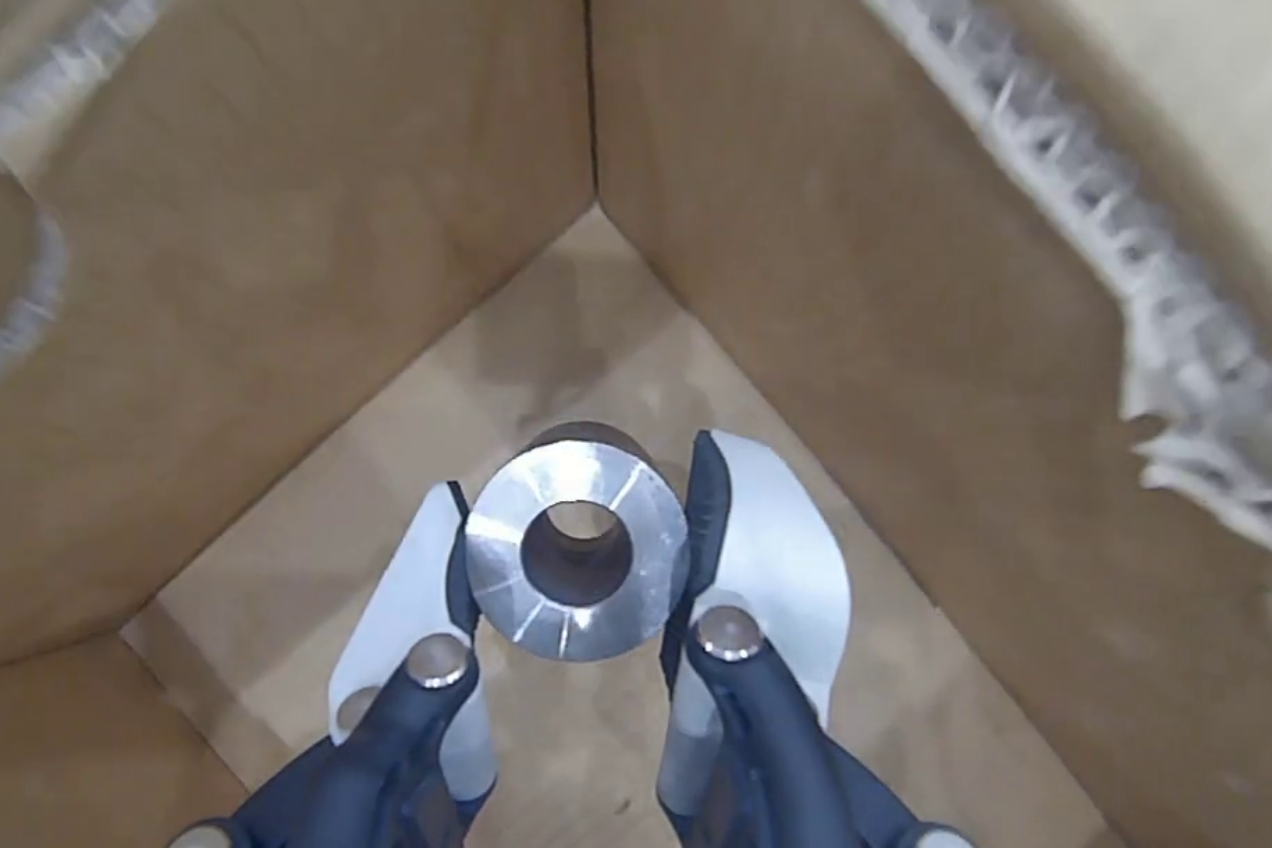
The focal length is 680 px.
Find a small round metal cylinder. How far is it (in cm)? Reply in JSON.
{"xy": [540, 563], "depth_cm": 11.0}
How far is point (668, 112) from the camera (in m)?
0.13
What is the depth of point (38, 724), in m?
0.18
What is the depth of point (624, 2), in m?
0.11
